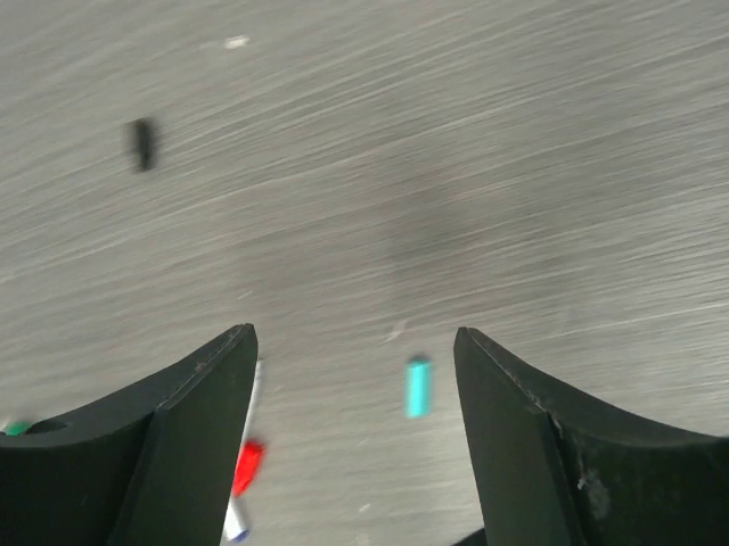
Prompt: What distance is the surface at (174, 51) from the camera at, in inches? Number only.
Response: 12.8

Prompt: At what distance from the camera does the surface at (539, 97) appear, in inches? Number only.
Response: 10.3

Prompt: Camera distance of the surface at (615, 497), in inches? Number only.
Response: 2.2

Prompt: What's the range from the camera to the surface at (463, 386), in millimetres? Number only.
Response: 139

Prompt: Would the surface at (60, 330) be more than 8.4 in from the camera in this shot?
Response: Yep

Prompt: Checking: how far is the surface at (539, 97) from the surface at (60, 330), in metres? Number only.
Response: 0.363

